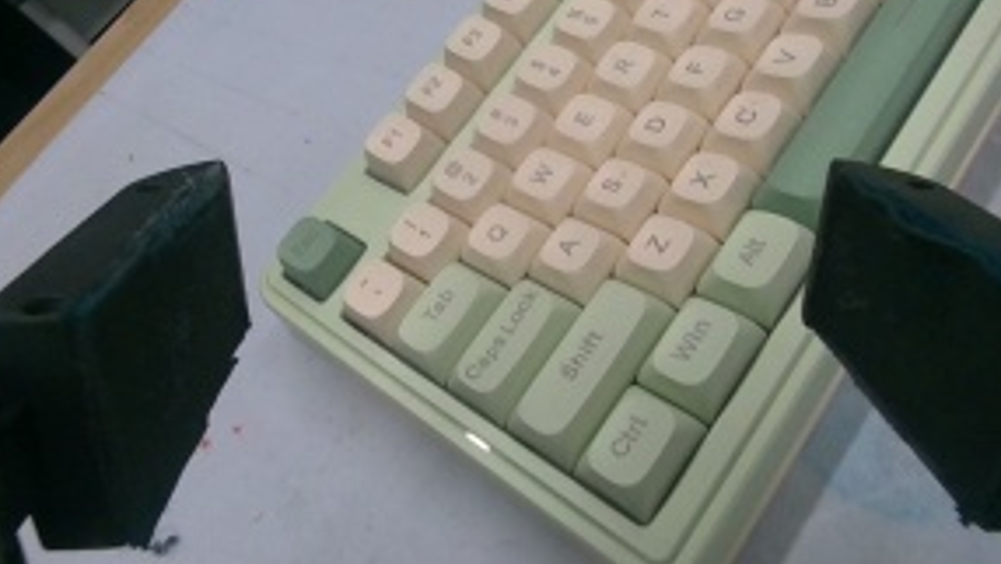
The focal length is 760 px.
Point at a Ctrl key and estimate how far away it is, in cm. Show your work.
Pixel: (649, 439)
Opposite edges: (609, 498), (669, 408)
Span in the image = √((669 - 609)² + (498 - 408)²) = 108 px
Actual span ≈ 2.1 cm
Distance from the camera = focal length · actual span / span in the image = 760 · 2.1 / 108 = 14.8 cm
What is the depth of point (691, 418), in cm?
15.0
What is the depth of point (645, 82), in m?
0.195
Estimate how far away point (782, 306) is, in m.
0.157
